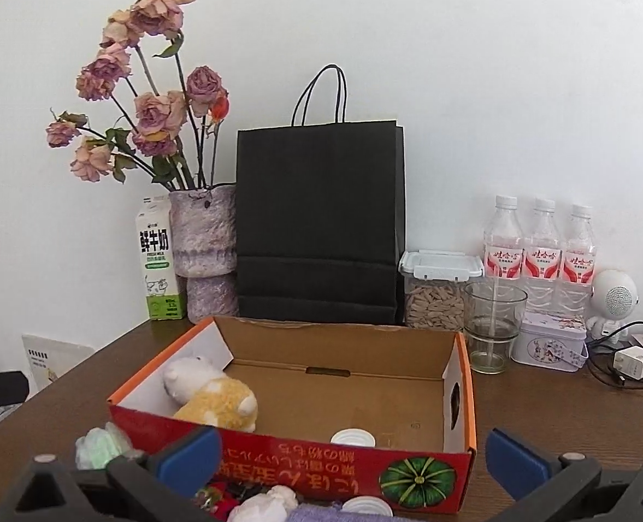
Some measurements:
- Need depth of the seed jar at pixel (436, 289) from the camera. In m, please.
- 0.559 metres
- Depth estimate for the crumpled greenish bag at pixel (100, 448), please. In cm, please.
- 29.6 centimetres
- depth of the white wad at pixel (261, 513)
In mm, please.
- 249 millimetres
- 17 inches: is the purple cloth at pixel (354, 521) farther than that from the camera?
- no
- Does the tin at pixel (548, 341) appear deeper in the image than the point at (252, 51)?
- no
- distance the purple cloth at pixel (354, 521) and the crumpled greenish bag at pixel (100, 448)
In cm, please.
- 23.1 centimetres
